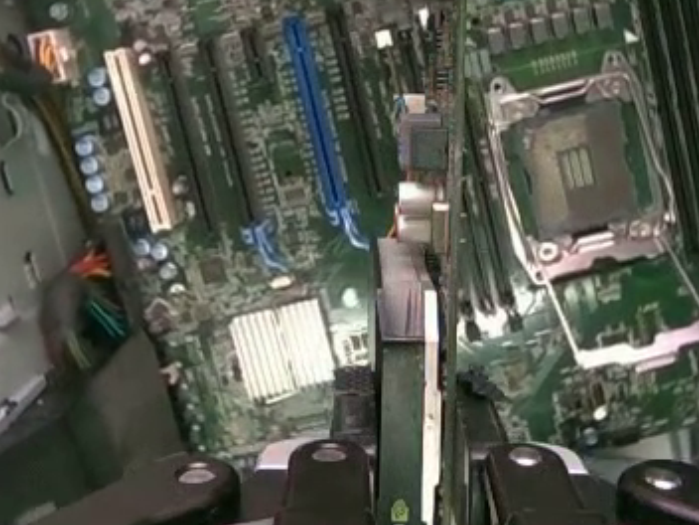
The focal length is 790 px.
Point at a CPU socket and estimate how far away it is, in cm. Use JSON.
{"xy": [578, 172], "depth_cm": 37.6}
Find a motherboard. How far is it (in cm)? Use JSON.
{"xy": [239, 76], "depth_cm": 37.0}
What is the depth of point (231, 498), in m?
0.098
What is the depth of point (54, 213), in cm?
35.0
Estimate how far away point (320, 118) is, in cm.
36.4
